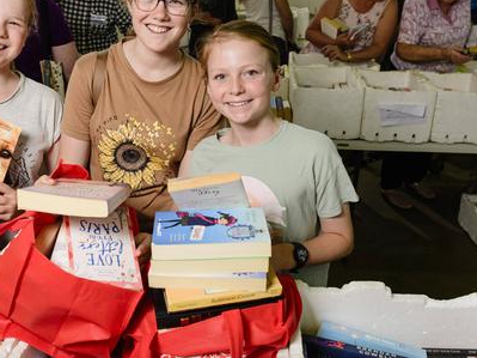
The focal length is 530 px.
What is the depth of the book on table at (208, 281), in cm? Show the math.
Edges: (148, 283), (267, 282)
Physical span ≈ 22.4 cm
Span in pixels = √((267 − 148)² + (283 − 282)²) = 119 px
Depth = focal length × physical span / span in pixels = 530 × 22.4 / 119 = 99.8 cm
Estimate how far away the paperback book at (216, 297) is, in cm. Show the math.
Edges: (165, 303), (280, 281)
Physical span ≈ 21.8 cm
Span in pixels = √((280 − 165)² + (303 − 281)²) = 117 px
Depth = focal length × physical span / span in pixels = 530 × 21.8 / 117 = 98.8 cm
